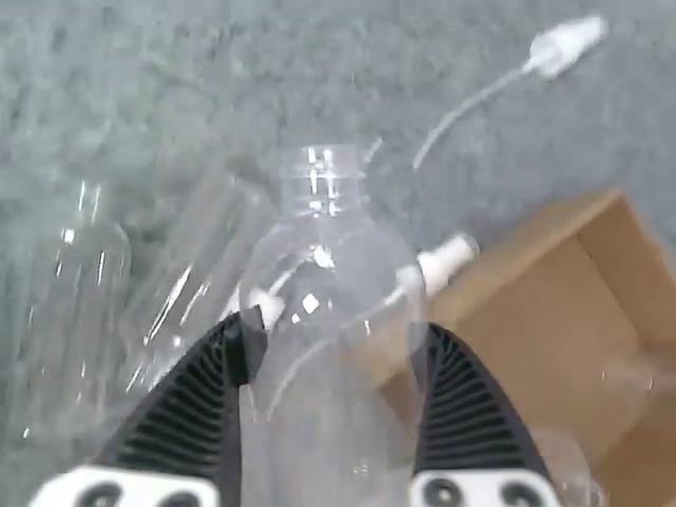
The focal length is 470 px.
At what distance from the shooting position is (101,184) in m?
0.239

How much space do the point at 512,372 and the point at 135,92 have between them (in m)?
0.254

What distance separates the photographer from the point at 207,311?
24.5 cm

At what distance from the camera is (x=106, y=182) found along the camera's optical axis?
0.239m

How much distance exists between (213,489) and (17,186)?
22.0 cm

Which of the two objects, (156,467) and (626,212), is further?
(626,212)

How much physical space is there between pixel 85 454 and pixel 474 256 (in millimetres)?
223

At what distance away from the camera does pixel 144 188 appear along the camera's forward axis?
9.54 inches

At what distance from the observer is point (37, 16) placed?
9.36 inches

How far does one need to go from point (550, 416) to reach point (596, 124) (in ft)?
0.585

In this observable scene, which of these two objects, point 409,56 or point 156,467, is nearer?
point 156,467

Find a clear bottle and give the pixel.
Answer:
(327,254)

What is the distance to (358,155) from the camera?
0.866ft

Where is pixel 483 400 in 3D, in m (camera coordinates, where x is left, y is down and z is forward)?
(-0.027, 0.029, 0.096)

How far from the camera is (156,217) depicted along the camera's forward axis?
0.243m

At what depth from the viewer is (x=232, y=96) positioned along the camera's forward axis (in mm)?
253

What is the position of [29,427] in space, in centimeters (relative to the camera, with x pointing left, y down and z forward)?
(15.3, 8.3, 22.8)

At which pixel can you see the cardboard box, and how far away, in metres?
(576,275), 0.282 metres

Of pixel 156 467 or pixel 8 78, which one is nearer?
pixel 156 467
